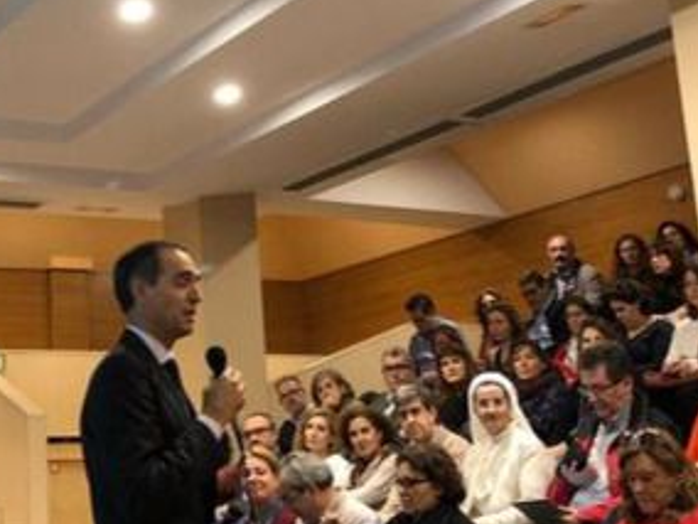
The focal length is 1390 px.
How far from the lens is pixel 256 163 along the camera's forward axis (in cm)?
817

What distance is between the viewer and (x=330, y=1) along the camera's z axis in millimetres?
5914

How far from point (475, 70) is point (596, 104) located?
2.70m

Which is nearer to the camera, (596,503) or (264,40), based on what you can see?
(596,503)

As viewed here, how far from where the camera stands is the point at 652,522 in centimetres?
351

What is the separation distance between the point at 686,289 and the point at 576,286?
0.75 meters

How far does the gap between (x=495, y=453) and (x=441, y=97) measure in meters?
2.75

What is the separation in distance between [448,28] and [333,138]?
5.31 ft

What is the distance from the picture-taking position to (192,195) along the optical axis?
882cm

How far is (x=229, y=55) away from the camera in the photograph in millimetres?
6476

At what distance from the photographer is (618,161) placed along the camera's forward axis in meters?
9.51

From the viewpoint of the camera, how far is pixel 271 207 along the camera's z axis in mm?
9273

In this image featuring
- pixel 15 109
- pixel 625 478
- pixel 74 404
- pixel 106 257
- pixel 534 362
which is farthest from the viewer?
pixel 106 257

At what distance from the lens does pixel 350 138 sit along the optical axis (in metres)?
7.84

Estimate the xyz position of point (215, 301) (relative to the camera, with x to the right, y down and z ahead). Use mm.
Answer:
(-830, 244, 8586)

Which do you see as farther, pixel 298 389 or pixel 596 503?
pixel 298 389

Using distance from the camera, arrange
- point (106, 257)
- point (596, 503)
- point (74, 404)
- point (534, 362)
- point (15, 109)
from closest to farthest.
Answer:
point (596, 503)
point (534, 362)
point (15, 109)
point (74, 404)
point (106, 257)

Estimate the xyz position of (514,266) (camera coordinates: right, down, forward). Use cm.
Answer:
(120, 4, 1041)

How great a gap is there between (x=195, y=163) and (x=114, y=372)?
6.08m

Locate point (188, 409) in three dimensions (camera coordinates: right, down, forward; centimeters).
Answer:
(-25, 23, 217)

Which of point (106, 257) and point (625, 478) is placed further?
point (106, 257)

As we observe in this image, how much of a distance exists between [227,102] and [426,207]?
10.5ft

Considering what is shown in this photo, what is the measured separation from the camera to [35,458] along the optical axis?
24.7 ft
